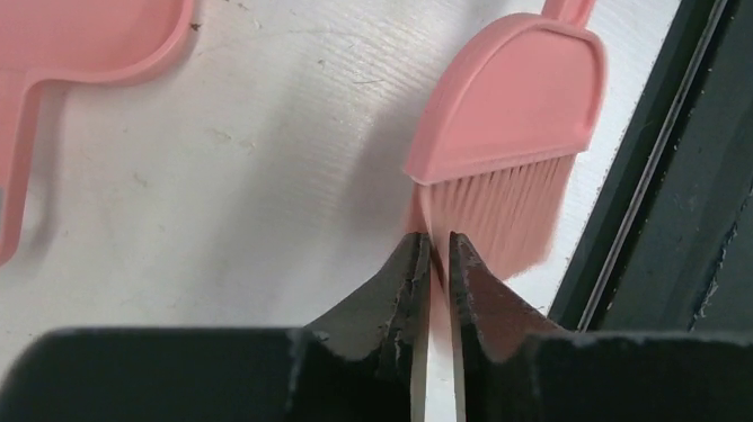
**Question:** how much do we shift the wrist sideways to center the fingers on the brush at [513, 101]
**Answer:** right by 0.9 inches

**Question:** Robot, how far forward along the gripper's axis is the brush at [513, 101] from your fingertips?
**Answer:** 1.6 inches

